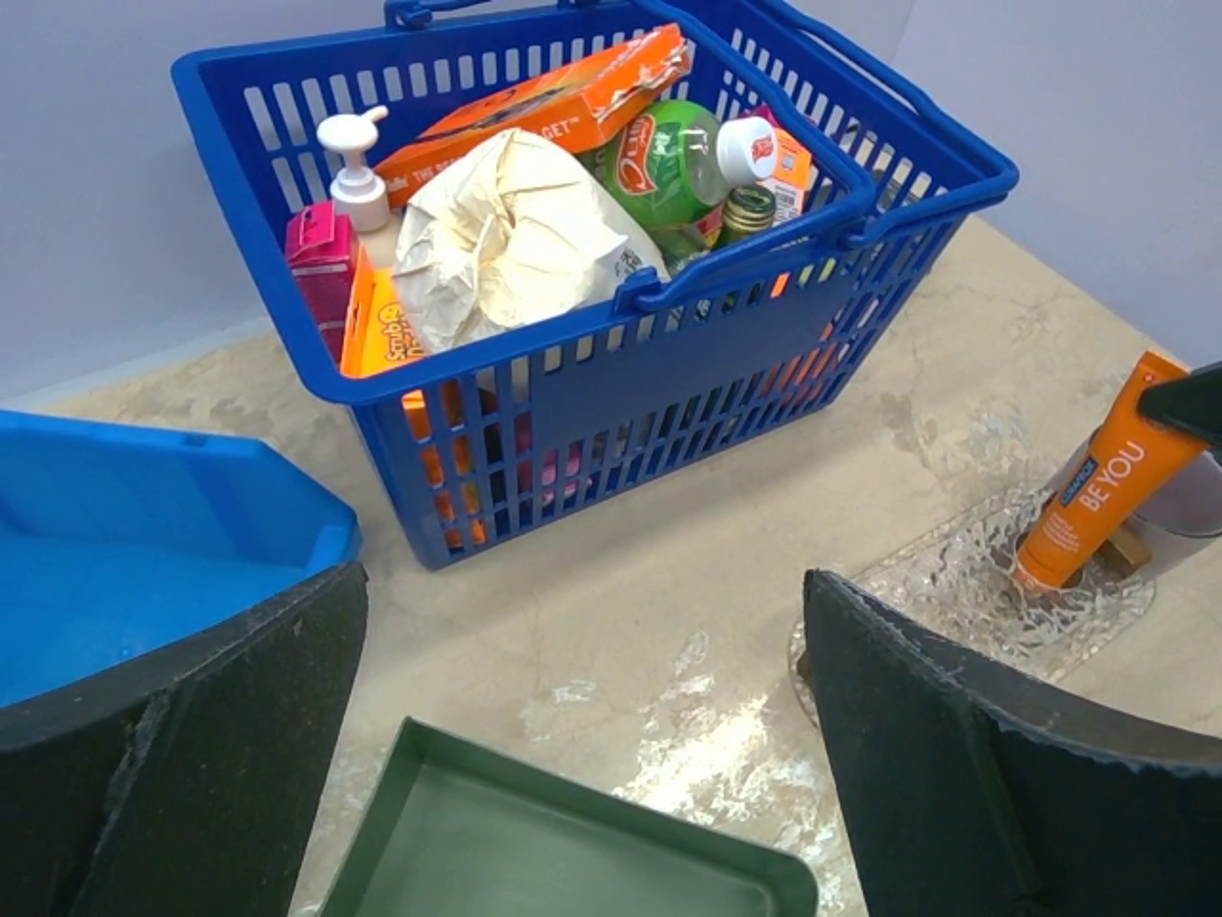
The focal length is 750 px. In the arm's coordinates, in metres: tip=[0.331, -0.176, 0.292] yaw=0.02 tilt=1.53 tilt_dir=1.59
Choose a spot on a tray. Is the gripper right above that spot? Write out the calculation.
Tray: pixel (472, 831)
Spot straight below the gripper: (560, 871)
Error right in the picture ≈ -0.045 m
Error up in the picture ≈ 0.016 m
Picture right, in the arm's axes = (cos(yaw), sin(yaw)) = (cos(0.02), sin(0.02)) = (1.000, 0.020)
Picture up, in the arm's axes = (-sin(yaw), cos(yaw)) = (-0.020, 1.000)
Move = error right × picture right + error up × picture up = -0.045 × (1.000, 0.020) + 0.016 × (-0.020, 1.000) = (-0.045, 0.015) m
New position = tip + move = (0.331, -0.176) + (-0.045, 0.015) = (0.286, -0.161) m
Distance to move = √((-0.045)² + 0.015²) = 0.047 m
Lined up (within 0.02 m)? 0.047 ≥ 0.02, so no
